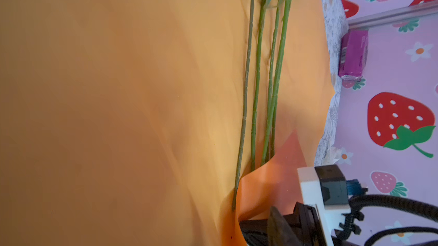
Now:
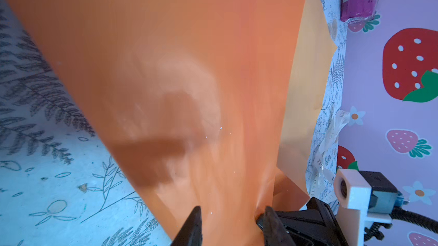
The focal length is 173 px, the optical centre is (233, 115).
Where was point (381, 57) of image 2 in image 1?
[366, 110]
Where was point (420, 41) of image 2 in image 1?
[394, 103]
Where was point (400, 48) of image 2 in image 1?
[381, 106]
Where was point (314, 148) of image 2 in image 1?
hidden
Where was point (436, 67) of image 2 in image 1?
[407, 123]
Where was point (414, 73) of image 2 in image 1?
[391, 126]
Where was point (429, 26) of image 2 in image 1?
[400, 93]
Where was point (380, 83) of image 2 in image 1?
[366, 130]
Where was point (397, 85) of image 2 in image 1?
[378, 133]
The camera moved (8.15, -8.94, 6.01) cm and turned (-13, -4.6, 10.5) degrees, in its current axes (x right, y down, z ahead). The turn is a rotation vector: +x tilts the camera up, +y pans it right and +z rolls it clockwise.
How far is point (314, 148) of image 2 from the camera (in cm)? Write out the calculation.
Match in image 1: hidden, so can't triangulate
Depth ≈ 41.9 cm
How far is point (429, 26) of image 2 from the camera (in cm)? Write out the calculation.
Match in image 1: (400, 93)
Lens distortion: small, but non-square pixels can throw off triangulation
Depth ≈ 43.4 cm
